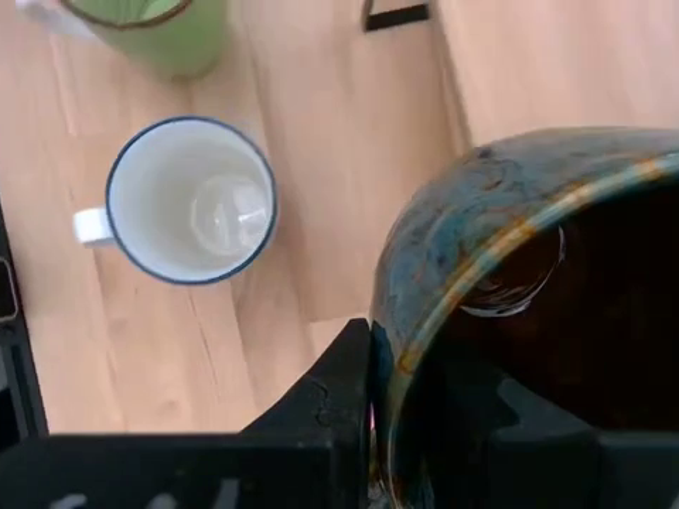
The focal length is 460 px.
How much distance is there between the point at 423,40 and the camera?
1.142ft

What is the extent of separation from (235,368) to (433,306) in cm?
29.4

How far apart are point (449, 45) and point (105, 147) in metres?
0.263

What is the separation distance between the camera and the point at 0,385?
335 millimetres

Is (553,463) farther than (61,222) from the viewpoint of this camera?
No

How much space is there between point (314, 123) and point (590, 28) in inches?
7.67

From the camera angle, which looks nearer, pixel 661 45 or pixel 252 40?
pixel 661 45

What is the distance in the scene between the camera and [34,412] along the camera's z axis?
0.339m

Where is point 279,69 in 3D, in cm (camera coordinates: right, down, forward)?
(-4.5, -13.8, 34.5)

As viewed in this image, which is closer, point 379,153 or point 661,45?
point 661,45

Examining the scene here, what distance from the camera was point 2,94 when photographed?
0.340 metres

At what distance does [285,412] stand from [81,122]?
0.354m

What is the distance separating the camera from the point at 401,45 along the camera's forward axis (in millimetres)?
347

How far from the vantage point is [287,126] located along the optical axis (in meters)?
0.345

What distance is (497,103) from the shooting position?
0.200 meters

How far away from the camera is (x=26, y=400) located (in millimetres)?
337

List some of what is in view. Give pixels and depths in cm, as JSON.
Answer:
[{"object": "dark brown mug", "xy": [608, 296], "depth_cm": 15.4}]

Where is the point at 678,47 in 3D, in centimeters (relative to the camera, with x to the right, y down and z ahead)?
(15.5, -9.4, 20.3)
